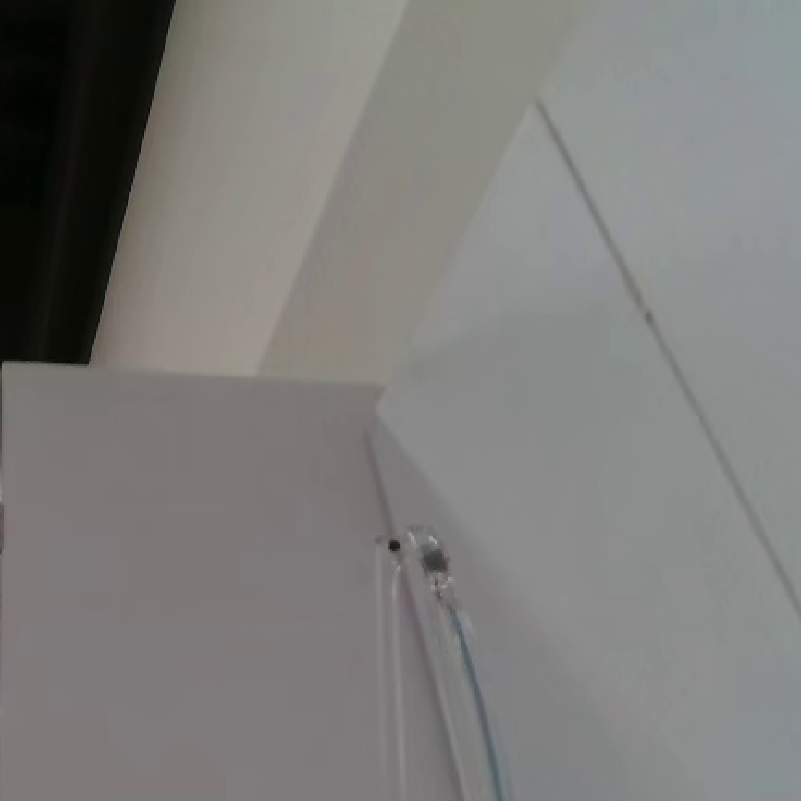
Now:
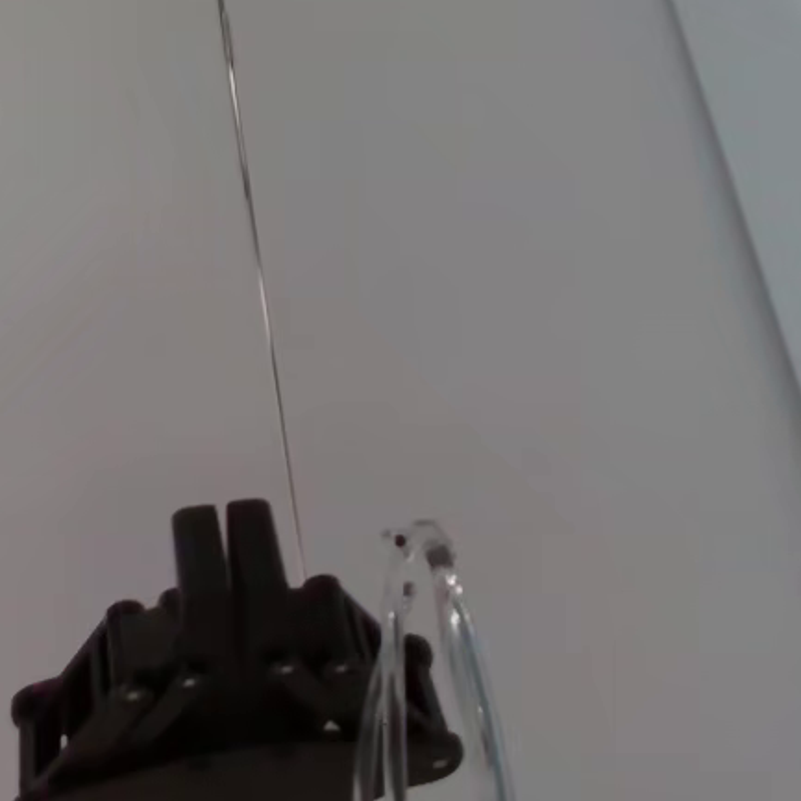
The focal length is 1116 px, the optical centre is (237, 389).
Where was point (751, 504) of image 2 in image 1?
out of view
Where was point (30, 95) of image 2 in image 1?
out of view
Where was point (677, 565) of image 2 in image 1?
out of view
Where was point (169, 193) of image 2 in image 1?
out of view
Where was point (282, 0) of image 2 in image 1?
[57, 506]
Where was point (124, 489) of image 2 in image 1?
out of view
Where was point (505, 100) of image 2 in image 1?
[252, 621]
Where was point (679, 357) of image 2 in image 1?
out of view
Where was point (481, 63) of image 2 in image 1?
[233, 584]
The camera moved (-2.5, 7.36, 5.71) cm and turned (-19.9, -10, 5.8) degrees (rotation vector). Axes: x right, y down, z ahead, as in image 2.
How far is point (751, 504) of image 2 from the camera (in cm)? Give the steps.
Same point in image 1: out of view, so can't triangulate
Estimated depth ≈ 76.2 cm
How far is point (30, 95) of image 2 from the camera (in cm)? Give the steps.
Same point in image 1: out of view, so can't triangulate
Estimated depth ≈ 82.5 cm
